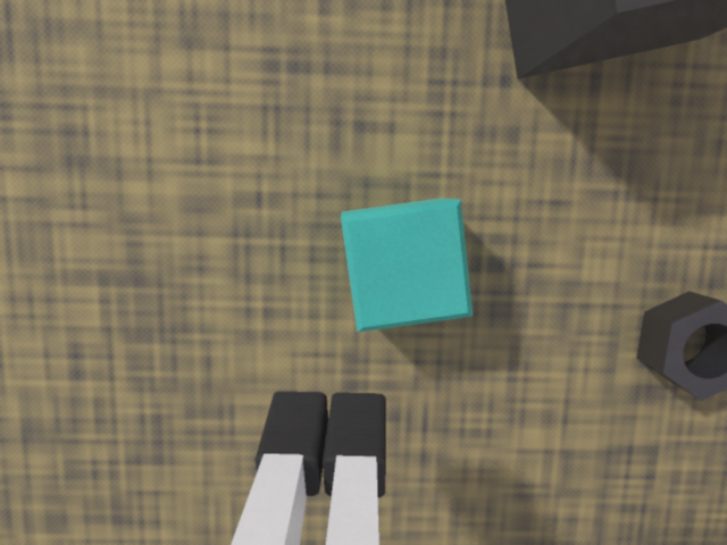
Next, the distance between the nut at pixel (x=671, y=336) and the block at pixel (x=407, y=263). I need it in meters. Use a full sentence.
In the real scene, the nut at pixel (x=671, y=336) and the block at pixel (x=407, y=263) are separated by 0.081 m, point to point.
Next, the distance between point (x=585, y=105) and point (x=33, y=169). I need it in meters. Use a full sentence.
In the real scene, point (x=585, y=105) and point (x=33, y=169) are separated by 0.157 m, point to point.
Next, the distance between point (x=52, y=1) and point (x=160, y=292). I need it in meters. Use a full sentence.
In the real scene, point (x=52, y=1) and point (x=160, y=292) are separated by 0.083 m, point to point.
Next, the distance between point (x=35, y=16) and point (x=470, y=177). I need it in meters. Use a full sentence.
In the real scene, point (x=35, y=16) and point (x=470, y=177) are separated by 0.127 m, point to point.
